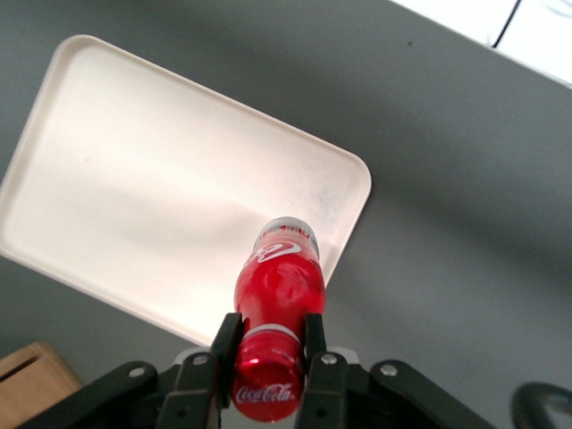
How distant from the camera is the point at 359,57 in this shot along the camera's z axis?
0.379 meters

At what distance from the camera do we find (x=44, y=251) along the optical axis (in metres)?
0.393

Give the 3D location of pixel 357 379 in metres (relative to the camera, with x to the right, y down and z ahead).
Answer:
(0.020, 0.050, 0.103)

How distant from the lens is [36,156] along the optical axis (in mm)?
387

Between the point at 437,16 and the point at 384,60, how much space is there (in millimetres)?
76

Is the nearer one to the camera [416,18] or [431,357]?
[416,18]

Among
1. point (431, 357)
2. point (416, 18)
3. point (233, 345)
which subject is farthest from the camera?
point (431, 357)

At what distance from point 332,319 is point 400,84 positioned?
277 mm

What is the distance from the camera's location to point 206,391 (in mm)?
96

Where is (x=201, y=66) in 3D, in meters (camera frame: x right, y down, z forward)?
(-0.099, -0.165, 0.381)

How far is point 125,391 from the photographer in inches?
3.82

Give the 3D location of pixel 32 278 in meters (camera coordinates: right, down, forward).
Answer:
(-0.301, 0.074, 0.398)

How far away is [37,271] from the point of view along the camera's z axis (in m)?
0.396

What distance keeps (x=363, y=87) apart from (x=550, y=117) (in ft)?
0.702

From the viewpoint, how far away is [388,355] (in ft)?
1.314

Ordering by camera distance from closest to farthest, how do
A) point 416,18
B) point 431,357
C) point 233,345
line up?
1. point 233,345
2. point 416,18
3. point 431,357

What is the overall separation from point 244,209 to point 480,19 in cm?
33.6

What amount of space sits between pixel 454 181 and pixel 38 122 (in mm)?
474

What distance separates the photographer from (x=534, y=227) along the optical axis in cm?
39.1

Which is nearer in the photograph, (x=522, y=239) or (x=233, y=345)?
(x=233, y=345)

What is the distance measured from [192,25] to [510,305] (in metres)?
0.481

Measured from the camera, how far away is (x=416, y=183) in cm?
38.8
